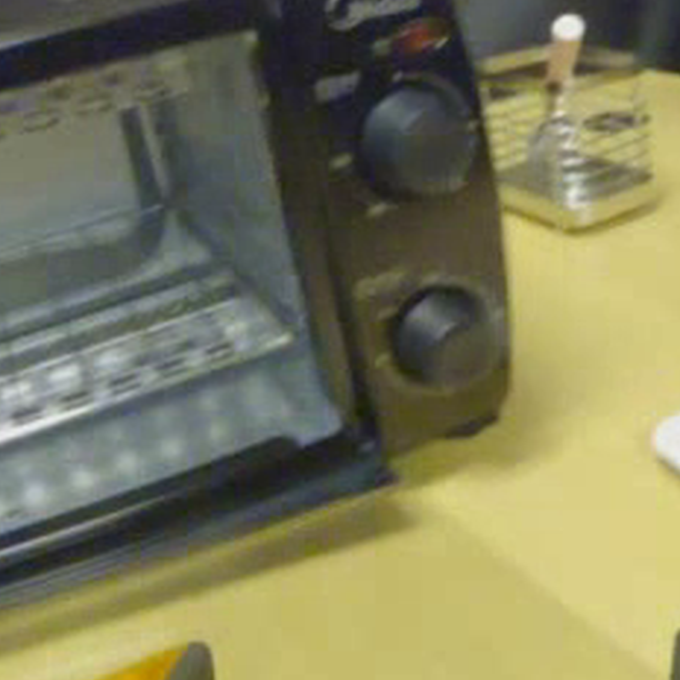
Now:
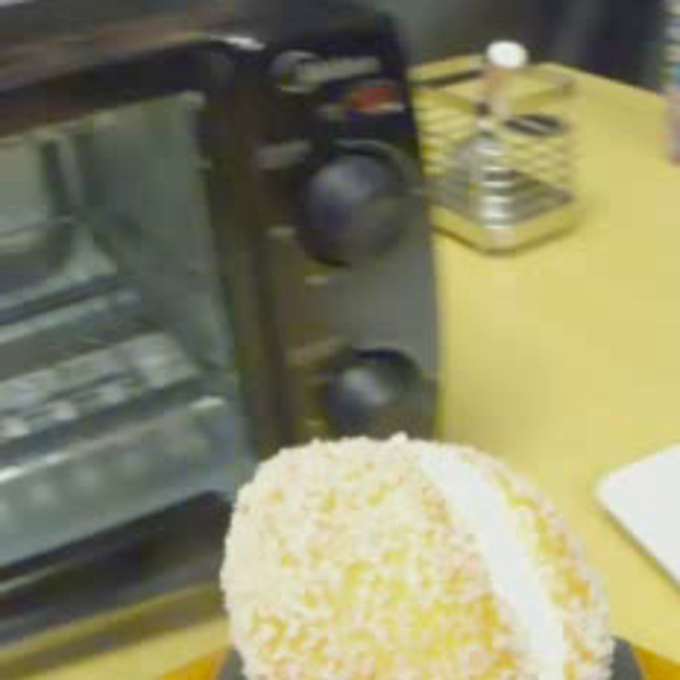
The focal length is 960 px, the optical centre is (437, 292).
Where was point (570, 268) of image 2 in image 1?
[650, 243]
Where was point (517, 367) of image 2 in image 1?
[595, 334]
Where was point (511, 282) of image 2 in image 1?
[591, 259]
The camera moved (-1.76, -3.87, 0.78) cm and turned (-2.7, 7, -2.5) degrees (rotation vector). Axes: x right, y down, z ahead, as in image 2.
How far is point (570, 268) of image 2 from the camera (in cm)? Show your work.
In image 1: (650, 243)
Lens distortion: too large to triangulate
Depth ≈ 55.0 cm
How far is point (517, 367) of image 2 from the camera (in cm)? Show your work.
In image 1: (595, 334)
Lens distortion: too large to triangulate
Depth ≈ 45.0 cm
